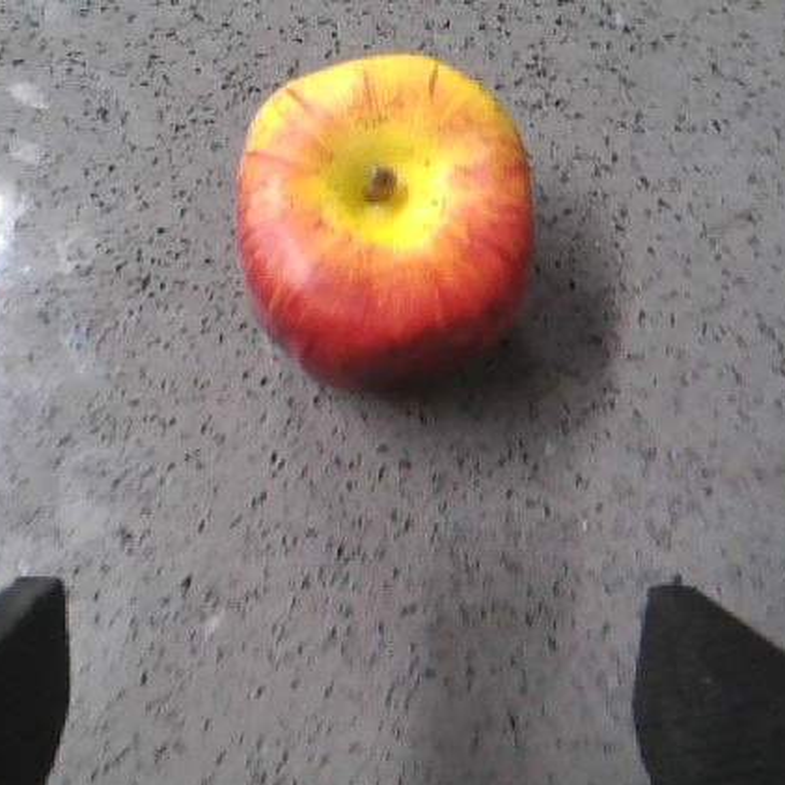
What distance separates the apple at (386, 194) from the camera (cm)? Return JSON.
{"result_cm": 19.2}

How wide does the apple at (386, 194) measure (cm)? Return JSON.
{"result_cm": 6.2}

